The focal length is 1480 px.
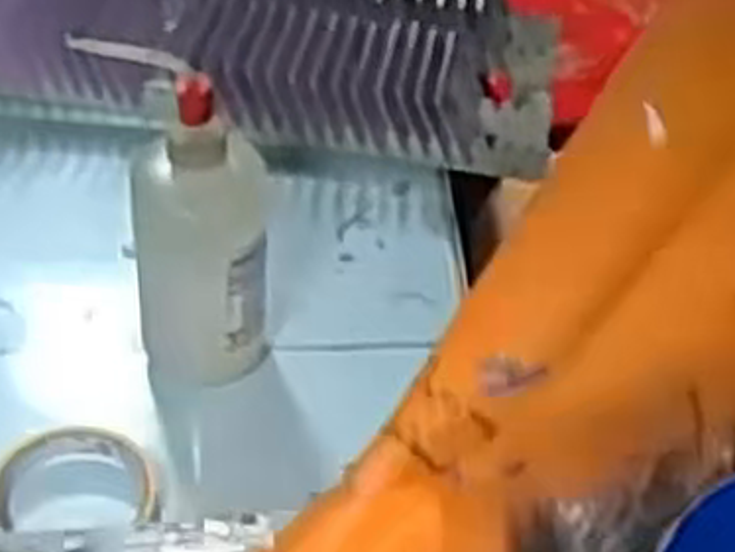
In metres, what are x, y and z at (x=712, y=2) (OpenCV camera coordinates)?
(0.092, -0.073, 0.397)

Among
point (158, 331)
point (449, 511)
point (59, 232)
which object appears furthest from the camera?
point (59, 232)

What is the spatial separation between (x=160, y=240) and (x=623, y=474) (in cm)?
41.9

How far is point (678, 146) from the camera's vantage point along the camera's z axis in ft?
1.268

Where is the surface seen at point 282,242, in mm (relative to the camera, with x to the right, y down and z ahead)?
(-54, -21, 927)

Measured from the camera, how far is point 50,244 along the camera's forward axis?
922 millimetres

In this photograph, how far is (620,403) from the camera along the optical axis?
15.58 inches

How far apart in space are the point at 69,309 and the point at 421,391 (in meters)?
0.533

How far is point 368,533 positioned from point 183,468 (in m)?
0.458

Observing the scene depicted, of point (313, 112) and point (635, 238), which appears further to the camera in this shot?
point (313, 112)

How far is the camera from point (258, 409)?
855 mm

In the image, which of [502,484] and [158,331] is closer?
[502,484]

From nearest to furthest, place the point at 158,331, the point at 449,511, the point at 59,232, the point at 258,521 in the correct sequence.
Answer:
the point at 449,511 → the point at 258,521 → the point at 158,331 → the point at 59,232

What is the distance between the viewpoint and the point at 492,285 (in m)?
0.405

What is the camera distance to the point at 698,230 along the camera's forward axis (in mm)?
389

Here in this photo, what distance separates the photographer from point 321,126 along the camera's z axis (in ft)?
3.160

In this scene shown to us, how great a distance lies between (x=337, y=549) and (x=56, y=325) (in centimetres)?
53.2

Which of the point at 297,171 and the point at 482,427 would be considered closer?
the point at 482,427

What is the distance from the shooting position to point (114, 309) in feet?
2.909

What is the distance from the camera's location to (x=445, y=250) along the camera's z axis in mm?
933

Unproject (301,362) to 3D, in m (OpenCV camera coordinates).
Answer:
(-0.039, 0.050, 0.869)

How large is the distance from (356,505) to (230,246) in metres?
0.423

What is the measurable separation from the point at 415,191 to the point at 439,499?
0.591m
